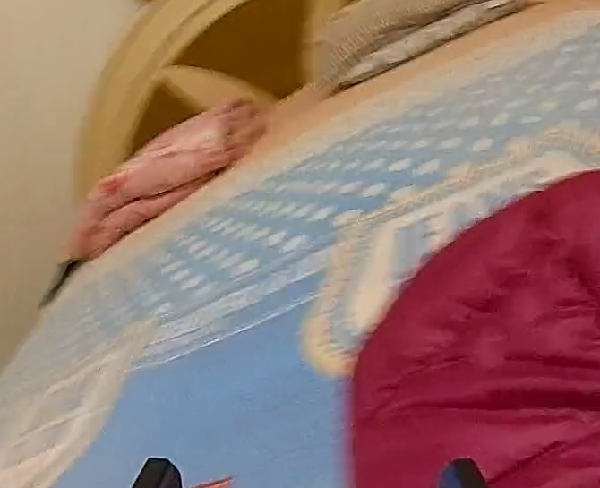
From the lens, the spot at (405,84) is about 1129 mm away.
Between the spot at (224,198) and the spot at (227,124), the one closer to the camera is the spot at (224,198).
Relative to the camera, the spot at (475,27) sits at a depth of 1243 mm.
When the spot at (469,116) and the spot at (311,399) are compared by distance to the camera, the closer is the spot at (311,399).
